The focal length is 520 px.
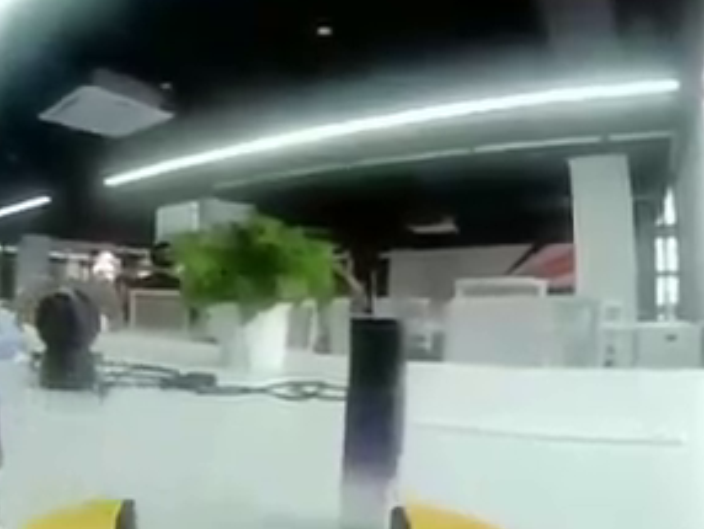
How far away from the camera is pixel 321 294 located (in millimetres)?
1004

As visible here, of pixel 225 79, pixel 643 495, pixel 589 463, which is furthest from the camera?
pixel 225 79

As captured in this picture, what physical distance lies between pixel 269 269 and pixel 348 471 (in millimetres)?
705

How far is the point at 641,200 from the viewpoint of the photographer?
4.65 meters

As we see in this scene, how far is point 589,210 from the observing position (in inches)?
179.17

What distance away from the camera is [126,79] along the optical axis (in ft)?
11.21

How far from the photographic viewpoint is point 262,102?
3875 millimetres

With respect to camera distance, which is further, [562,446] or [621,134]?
[621,134]

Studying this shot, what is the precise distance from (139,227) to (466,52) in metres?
3.39

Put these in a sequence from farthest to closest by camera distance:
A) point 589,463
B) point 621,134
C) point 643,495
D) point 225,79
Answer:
point 621,134 → point 225,79 → point 589,463 → point 643,495

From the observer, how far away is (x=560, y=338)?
1.39 meters

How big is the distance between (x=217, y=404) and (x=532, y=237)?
4698mm

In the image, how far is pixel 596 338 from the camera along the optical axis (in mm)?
1325

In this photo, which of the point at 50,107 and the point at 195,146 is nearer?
the point at 50,107

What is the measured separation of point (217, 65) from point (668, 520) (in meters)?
3.60

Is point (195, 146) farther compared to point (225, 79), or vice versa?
point (195, 146)

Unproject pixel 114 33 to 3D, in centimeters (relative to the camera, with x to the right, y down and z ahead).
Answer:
(-146.3, -147.9, 281.6)

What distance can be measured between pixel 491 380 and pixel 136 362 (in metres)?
0.65

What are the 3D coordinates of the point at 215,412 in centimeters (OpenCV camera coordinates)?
(-15.7, 17.4, 58.0)

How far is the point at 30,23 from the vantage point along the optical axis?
2559mm

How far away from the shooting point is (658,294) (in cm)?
451.4

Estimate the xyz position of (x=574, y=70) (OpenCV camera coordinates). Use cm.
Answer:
(161.9, -135.5, 329.4)

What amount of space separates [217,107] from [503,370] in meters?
3.53
